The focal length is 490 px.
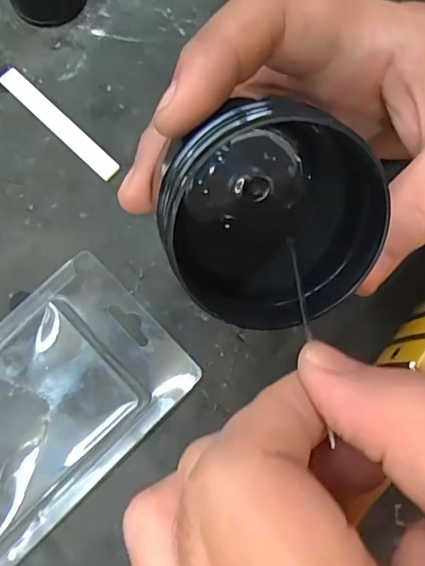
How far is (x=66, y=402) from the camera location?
21.9cm

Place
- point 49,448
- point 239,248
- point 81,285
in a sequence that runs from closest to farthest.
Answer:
point 239,248 < point 49,448 < point 81,285

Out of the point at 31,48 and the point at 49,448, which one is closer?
the point at 49,448

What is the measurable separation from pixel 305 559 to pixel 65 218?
0.197m

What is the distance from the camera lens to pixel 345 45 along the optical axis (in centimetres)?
15.4

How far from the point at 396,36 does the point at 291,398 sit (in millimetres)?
121

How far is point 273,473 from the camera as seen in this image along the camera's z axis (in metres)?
0.104

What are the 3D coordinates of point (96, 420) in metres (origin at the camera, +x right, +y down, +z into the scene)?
(-0.051, 0.060, 0.218)

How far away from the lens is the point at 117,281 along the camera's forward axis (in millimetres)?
240

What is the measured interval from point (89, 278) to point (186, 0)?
16.2 cm

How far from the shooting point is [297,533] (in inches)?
3.82

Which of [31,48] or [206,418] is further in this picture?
[31,48]

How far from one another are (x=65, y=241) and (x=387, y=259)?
0.153 meters

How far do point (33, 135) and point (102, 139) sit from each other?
3.6cm

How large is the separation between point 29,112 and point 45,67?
0.028 m

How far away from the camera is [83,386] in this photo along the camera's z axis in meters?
0.219

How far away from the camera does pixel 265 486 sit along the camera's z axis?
0.102m

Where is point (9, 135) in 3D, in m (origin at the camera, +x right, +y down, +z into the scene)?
(-0.106, -0.077, 0.254)

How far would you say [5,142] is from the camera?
25.4 centimetres

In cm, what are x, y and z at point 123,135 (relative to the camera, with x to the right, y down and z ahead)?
(-4.6, -7.7, 25.4)

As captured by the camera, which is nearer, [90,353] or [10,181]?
[90,353]

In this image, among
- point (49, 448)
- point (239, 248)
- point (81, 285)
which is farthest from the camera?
point (81, 285)

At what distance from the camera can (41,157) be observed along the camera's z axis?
25.1cm
